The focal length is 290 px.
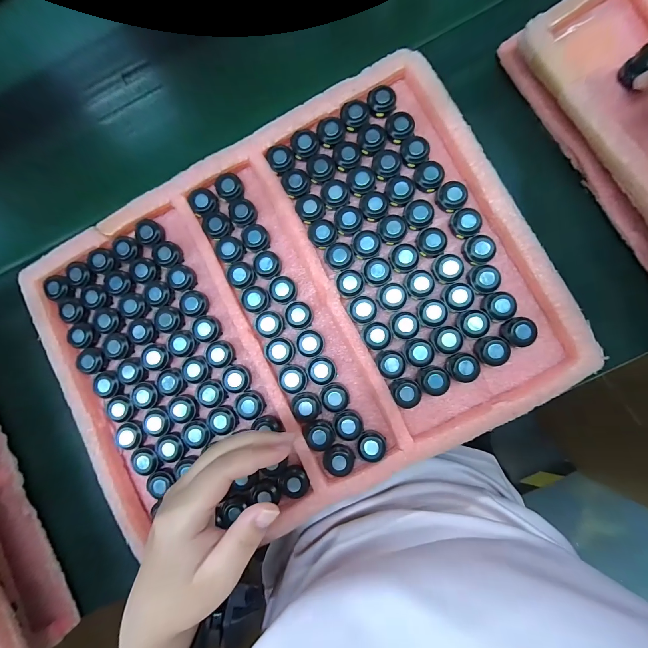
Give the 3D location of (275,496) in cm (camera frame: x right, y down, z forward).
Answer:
(-5.0, 17.7, 30.0)

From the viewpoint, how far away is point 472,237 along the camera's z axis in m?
0.297

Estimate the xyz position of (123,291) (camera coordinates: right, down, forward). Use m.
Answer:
(-0.222, -0.037, 0.325)

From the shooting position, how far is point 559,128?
300mm

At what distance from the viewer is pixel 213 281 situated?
1.040 ft

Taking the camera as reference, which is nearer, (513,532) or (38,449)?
(513,532)

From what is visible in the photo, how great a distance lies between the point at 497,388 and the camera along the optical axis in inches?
11.56

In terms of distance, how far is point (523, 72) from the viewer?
12.04 inches

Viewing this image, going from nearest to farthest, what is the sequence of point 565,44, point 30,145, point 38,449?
point 565,44 < point 38,449 < point 30,145

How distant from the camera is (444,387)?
28.5 cm

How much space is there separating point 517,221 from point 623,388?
52.9 cm

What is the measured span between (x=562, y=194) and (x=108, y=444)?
0.562m

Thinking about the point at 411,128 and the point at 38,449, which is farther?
the point at 38,449

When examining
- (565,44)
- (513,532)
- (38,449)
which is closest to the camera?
(513,532)

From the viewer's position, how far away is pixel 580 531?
885mm

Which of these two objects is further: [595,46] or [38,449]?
[38,449]

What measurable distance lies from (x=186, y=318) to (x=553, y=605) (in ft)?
1.176

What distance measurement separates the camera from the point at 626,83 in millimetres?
272

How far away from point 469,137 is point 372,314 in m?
0.201

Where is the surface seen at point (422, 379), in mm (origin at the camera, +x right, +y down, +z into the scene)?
(97, 55, 291)

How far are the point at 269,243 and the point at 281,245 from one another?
1.4 cm

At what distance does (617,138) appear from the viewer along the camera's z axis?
26.6cm

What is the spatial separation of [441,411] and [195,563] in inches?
9.35
